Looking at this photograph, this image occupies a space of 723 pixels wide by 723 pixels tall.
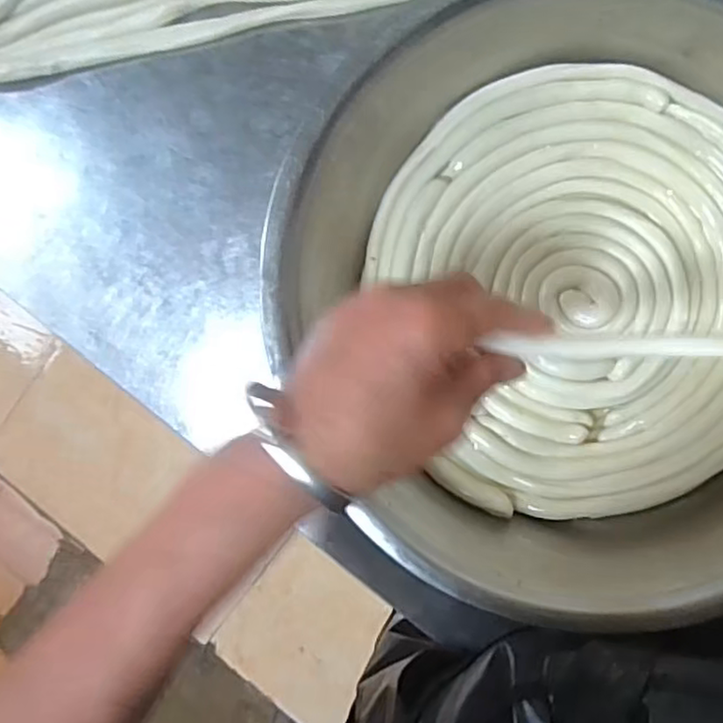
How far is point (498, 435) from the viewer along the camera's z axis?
433 mm

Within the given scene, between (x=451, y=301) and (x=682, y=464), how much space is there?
0.22 m

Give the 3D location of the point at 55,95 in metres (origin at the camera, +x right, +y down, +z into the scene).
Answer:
(-0.228, -0.202, 0.538)

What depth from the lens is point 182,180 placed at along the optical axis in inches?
20.28

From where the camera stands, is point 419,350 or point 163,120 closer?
point 419,350

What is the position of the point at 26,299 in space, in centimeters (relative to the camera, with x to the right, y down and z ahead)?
(-25.3, -4.9, 55.4)

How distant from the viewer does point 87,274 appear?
535mm

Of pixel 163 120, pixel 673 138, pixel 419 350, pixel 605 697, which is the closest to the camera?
pixel 419 350

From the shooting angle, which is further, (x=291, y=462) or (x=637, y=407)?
(x=637, y=407)

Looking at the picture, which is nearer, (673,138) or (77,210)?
(673,138)

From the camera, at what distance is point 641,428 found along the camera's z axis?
1.355ft

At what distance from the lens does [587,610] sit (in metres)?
0.35

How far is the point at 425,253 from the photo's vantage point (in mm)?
442

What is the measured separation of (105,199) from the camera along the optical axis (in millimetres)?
525

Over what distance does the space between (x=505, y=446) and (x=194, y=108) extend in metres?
0.33

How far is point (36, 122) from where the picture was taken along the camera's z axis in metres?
0.54

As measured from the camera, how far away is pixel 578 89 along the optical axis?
0.40 m

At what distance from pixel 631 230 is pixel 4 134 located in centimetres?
46.9

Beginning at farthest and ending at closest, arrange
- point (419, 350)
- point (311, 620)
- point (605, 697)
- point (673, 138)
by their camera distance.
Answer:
1. point (311, 620)
2. point (673, 138)
3. point (605, 697)
4. point (419, 350)

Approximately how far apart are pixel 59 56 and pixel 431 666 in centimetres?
49.4

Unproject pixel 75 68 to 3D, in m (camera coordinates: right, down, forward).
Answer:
(-0.209, -0.218, 0.525)

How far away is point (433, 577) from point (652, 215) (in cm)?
25.6

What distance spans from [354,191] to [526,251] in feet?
0.38
